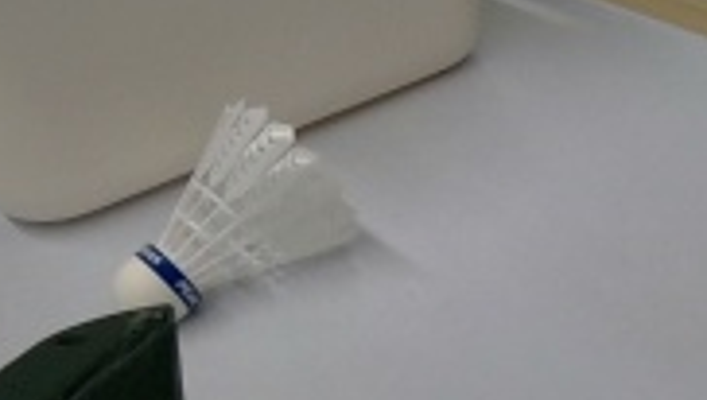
Looking at this photo, is pixel (405, 258) farther from the camera than pixel (650, 374)?
Options: No | Yes
Yes
Pixel (650, 374) and pixel (557, 196): distance?
Options: 2.5 centimetres | 4.0 centimetres | 6.4 centimetres | 10.3 centimetres
10.3 centimetres
What distance separates pixel (588, 366) from the camera?
Options: 25.2 centimetres | 14.5 centimetres | 8.4 centimetres | 4.8 centimetres
25.2 centimetres
Give me the depth of pixel (301, 312).
Options: 29.9 centimetres | 8.0 centimetres | 57.8 centimetres | 15.4 centimetres
29.9 centimetres
the depth at pixel (386, 347)?
Options: 27.6 centimetres | 52.9 centimetres
27.6 centimetres
I want to know how far pixel (301, 312) is from pixel (405, 258).
Options: 2.9 centimetres | 4.4 centimetres
4.4 centimetres
depth of pixel (215, 339)
Options: 29.3 centimetres | 14.1 centimetres
29.3 centimetres
